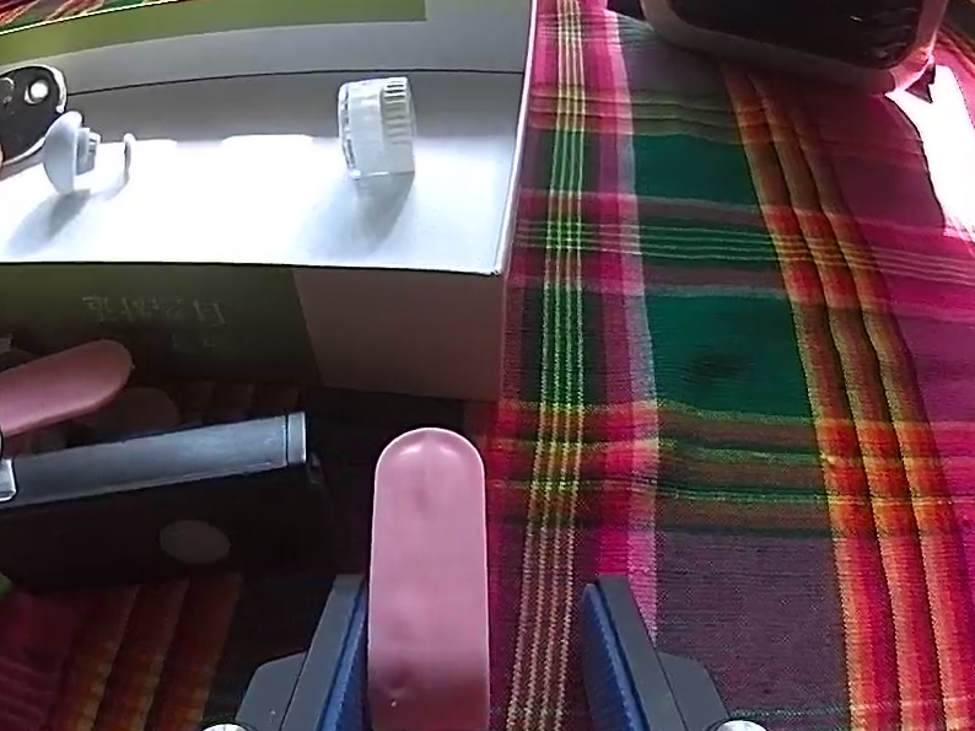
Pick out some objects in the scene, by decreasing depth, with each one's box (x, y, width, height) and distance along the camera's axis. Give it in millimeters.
- white round cap: [41, 111, 58, 86]; 198 mm
- white round cap: [338, 77, 77, 102]; 187 mm

